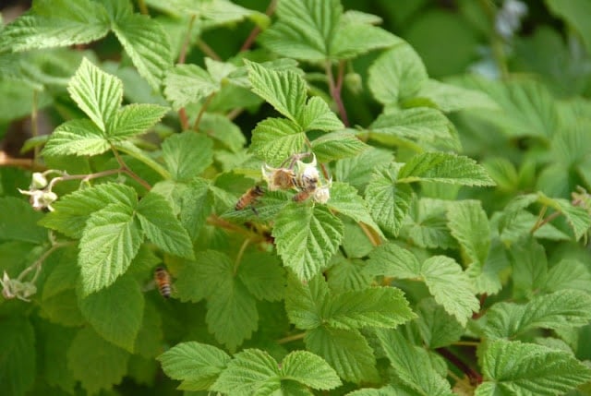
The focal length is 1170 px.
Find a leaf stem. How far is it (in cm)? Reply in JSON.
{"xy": [337, 89], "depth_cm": 56.7}
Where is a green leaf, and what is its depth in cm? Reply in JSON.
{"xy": [444, 170], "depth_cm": 47.3}
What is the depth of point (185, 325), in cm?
53.8
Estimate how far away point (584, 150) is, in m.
0.642
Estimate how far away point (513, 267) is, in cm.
52.4
